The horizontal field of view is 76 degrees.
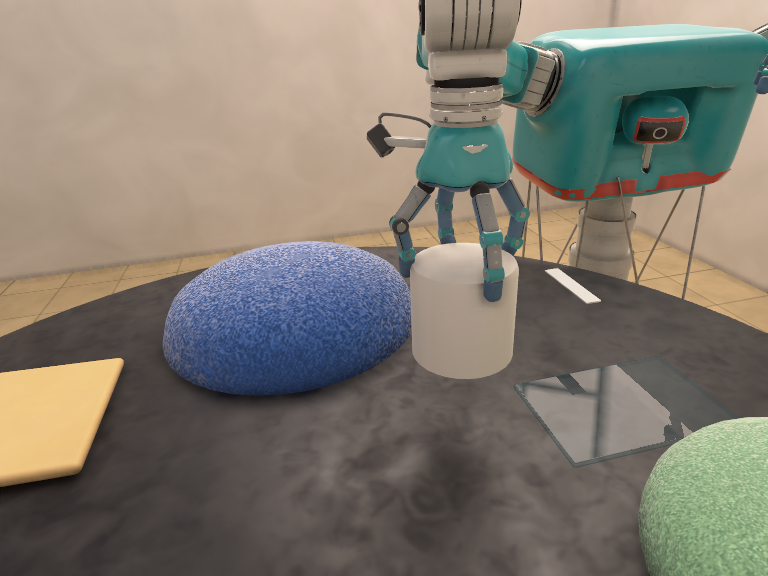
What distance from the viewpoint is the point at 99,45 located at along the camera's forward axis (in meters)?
2.40

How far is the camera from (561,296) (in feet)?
2.56

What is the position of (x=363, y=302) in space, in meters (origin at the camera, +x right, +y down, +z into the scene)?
(-0.027, 0.019, 0.659)

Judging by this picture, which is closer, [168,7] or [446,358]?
[446,358]

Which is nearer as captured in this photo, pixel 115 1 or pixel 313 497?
pixel 313 497

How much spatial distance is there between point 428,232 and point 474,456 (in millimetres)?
2684

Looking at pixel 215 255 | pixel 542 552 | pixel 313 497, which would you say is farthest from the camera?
pixel 215 255

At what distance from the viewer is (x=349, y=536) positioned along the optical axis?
42.3cm

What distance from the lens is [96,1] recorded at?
232.9cm

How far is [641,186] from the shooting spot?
102.0 centimetres

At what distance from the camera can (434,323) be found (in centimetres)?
44.2

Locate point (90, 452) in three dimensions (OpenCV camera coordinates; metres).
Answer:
(-0.313, 0.175, 0.528)

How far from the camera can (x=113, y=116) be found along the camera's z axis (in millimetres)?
2549

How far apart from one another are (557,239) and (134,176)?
7.900ft

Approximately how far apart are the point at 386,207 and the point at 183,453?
8.797 ft

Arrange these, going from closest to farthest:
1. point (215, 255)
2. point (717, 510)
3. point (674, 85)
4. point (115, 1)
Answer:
point (717, 510), point (674, 85), point (115, 1), point (215, 255)

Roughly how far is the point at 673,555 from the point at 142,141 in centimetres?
288.4

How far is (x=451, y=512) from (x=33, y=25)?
2902mm

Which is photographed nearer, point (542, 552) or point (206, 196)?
point (542, 552)

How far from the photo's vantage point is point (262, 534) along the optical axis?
429 mm

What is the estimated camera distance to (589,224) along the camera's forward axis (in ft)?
3.74

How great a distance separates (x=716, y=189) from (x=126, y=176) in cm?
302.5

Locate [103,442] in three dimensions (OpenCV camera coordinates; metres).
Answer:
(-0.306, 0.168, 0.540)
